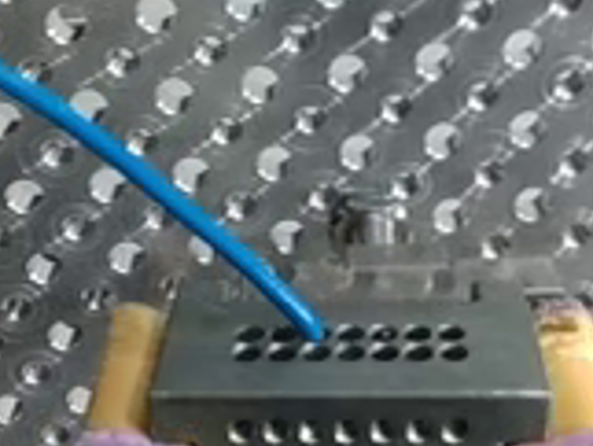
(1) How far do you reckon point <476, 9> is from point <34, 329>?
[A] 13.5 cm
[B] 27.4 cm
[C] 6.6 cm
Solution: A
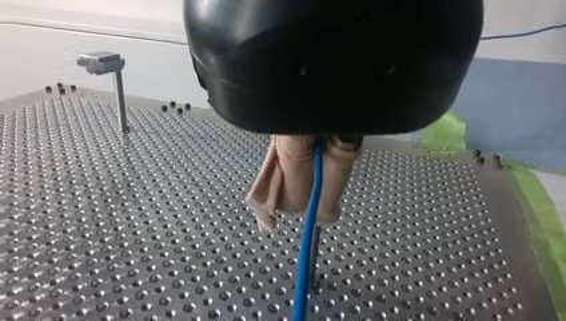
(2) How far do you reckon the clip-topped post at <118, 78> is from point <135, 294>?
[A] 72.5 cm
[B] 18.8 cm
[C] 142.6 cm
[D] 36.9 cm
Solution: D
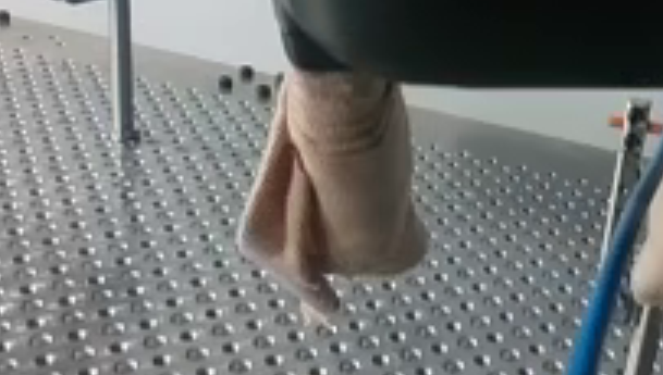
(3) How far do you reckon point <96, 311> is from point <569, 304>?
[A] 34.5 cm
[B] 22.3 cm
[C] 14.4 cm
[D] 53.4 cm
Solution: B
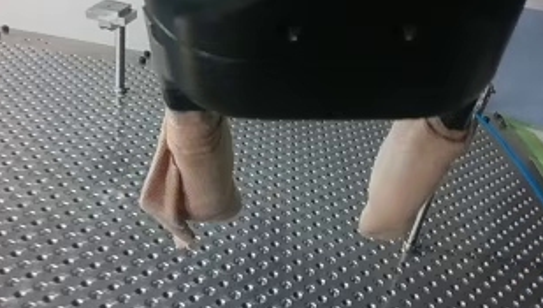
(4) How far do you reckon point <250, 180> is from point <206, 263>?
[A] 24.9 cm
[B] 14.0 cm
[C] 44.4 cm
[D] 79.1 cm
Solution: B
